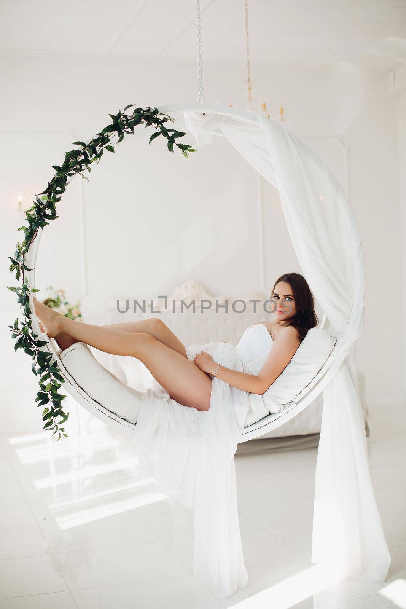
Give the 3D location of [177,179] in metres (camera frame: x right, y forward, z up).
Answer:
(-0.26, 5.91, 1.29)

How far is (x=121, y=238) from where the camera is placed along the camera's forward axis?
228 inches

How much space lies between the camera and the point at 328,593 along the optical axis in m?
2.29

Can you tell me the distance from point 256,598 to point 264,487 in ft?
4.48

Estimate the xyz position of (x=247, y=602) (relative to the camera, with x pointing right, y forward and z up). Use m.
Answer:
(0.17, 2.22, -1.15)

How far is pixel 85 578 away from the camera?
7.95 feet

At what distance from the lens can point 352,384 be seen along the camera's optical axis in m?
2.58

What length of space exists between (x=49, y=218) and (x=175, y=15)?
3.26m

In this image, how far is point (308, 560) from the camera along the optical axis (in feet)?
8.50

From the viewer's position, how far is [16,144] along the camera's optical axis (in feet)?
18.1

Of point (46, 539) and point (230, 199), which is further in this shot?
point (230, 199)

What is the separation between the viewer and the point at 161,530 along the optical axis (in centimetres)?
295

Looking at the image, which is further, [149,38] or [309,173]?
[149,38]

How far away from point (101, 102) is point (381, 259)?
11.3ft

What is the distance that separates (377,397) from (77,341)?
4744 millimetres

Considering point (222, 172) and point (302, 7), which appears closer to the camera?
point (302, 7)

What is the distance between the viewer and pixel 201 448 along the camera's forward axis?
2389 millimetres

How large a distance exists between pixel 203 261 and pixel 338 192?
345 centimetres

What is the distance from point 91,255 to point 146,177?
975 mm

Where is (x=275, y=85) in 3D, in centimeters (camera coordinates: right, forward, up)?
(78, 616, 235)

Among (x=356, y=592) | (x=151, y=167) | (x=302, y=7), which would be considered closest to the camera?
(x=356, y=592)

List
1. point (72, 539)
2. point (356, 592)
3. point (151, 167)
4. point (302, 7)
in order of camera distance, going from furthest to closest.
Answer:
point (151, 167) > point (302, 7) > point (72, 539) > point (356, 592)

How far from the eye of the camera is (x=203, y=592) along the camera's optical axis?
2.29 meters
